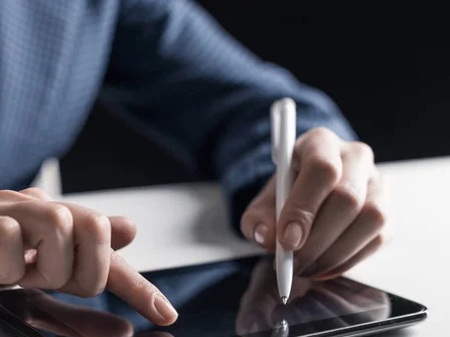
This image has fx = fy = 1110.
The width of the white stylus @ (284, 182) is 0.4 inches.
The real-world length of the white stylus @ (284, 182) comes to approximately 5.5 inches.
Looking at the black tablet @ (202, 323) and the white stylus @ (284, 182), the camera sits closer to the black tablet.
In the real scene, the black tablet @ (202, 323) and the white stylus @ (284, 182) are separated by 6.4 inches, point to point.
